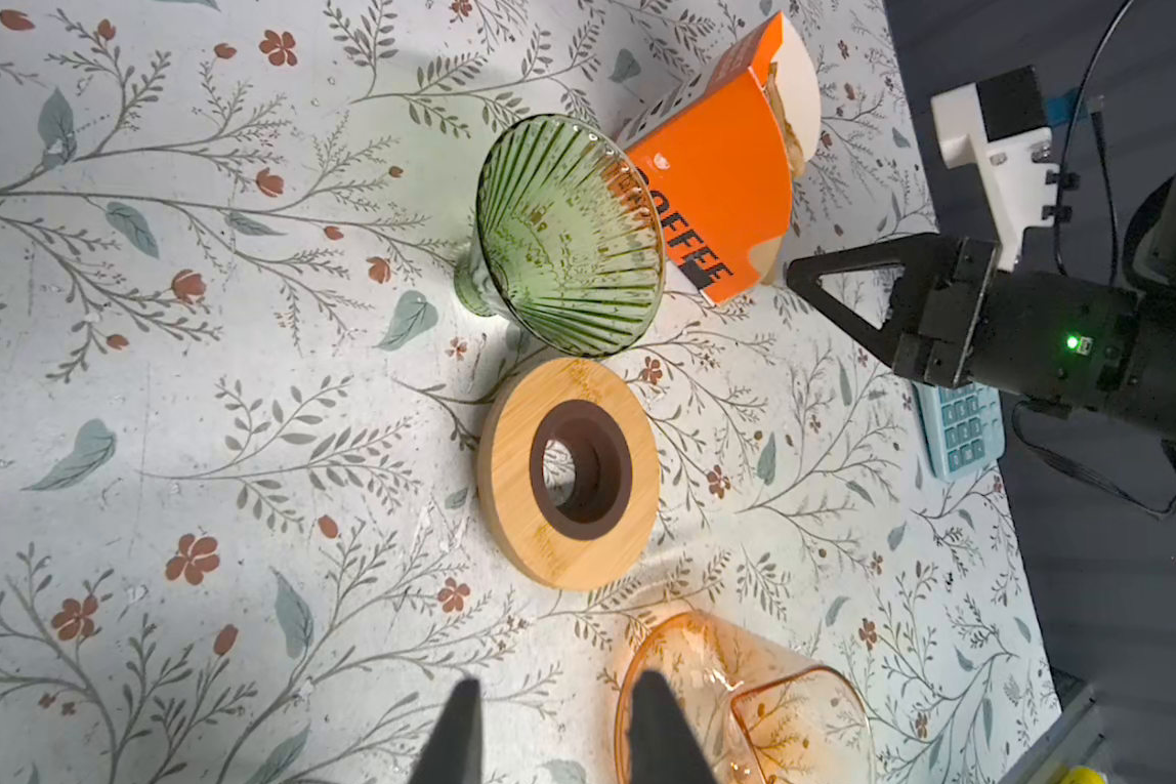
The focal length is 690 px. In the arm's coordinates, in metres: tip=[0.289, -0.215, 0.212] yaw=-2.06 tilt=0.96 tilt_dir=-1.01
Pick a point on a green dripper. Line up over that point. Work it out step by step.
Green dripper: at (568, 239)
Spot straight below the gripper: (228, 632)
Error right in the image ≈ 0.121 m
Error up in the image ≈ 0.160 m
Image right, in the arm's axes = (cos(yaw), sin(yaw)) = (cos(-2.06), sin(-2.06)) = (-0.470, -0.883)
Image up, in the arm's axes = (-sin(yaw), cos(yaw)) = (0.883, -0.470)
Move = error right · image right + error up · image up = 0.121 · (-0.470, -0.883) + 0.160 · (0.883, -0.470) = (0.084, -0.182) m
Goal = tip + move = (0.289, -0.215) + (0.084, -0.182) = (0.373, -0.397) m
Distance to move = √(0.084² + (-0.182)²) = 0.200 m
Lined up to begin with (within 0.02 m)? 0.200 ≥ 0.02, so no
